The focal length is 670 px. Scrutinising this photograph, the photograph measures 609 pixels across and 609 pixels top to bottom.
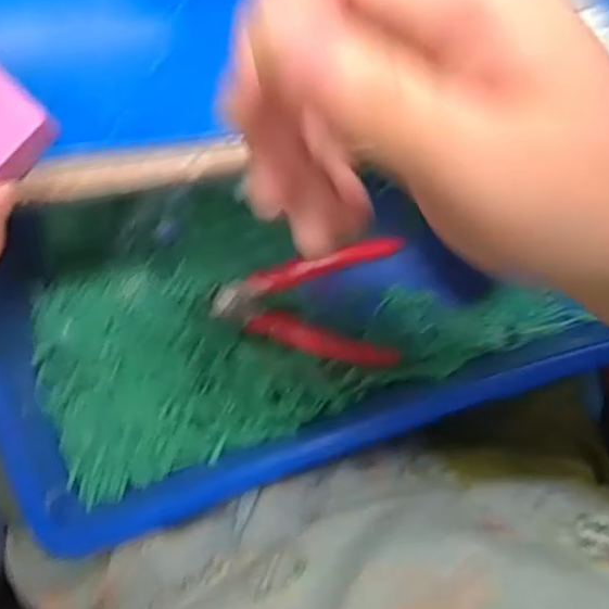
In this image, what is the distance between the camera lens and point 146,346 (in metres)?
0.392

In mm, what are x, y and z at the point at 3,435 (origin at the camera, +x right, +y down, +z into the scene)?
(-156, 68, 349)

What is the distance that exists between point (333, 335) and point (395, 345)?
3.8 centimetres

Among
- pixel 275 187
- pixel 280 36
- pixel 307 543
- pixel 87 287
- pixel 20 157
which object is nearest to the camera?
pixel 280 36

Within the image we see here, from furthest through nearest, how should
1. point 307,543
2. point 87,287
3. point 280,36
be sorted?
point 87,287
point 307,543
point 280,36

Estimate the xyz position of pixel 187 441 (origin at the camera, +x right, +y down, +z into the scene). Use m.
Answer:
(-0.068, 0.079, 0.386)

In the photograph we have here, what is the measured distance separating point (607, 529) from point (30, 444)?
0.943ft

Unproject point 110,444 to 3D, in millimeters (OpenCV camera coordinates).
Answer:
(-113, 82, 391)

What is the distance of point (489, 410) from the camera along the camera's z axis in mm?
444

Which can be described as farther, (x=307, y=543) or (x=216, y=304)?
(x=216, y=304)

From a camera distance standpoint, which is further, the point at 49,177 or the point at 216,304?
the point at 216,304

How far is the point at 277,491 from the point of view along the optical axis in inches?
14.98

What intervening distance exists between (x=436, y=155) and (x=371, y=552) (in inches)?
7.97

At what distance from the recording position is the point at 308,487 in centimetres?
37.9

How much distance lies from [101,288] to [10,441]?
0.315 feet

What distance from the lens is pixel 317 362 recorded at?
15.72 inches

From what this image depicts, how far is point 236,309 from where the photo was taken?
15.59 inches

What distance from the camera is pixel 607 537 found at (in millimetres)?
271

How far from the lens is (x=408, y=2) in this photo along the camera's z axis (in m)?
0.132

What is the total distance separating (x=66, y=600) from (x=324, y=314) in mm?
256

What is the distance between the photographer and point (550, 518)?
0.288m

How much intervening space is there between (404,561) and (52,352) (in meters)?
0.237

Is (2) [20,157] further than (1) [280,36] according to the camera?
Yes
